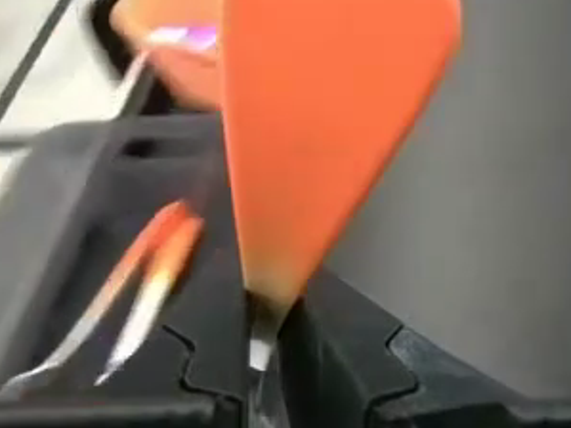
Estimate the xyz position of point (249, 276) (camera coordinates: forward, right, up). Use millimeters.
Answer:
(88, -5, -9)

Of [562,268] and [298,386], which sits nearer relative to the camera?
[298,386]

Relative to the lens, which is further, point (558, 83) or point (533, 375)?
point (558, 83)

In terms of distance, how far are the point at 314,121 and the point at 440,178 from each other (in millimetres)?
282

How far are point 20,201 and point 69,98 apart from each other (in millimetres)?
1791

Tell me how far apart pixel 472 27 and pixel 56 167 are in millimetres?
272

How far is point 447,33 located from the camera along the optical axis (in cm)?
6.6

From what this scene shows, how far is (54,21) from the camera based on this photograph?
7.537ft

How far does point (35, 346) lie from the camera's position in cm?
32.7

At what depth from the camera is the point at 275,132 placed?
74mm

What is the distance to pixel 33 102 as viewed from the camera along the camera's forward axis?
6.620 ft

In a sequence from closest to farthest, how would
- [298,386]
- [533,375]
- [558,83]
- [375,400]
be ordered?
[375,400] → [298,386] → [533,375] → [558,83]

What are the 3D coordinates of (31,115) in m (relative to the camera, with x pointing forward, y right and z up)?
(1.972, -0.854, 0.329)

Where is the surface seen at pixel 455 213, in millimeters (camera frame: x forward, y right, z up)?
(328, 85, 1)

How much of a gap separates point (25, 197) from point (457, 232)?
0.740 feet

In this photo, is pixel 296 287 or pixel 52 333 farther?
pixel 52 333

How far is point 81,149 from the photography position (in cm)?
33.7

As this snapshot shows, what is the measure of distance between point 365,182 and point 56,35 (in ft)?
7.928

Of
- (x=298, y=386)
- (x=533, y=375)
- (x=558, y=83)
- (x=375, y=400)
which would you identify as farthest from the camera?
(x=558, y=83)

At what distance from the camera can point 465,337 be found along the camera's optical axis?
0.291 meters

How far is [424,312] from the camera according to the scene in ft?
0.990

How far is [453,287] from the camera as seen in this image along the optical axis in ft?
1.003

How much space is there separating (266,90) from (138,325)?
0.826ft
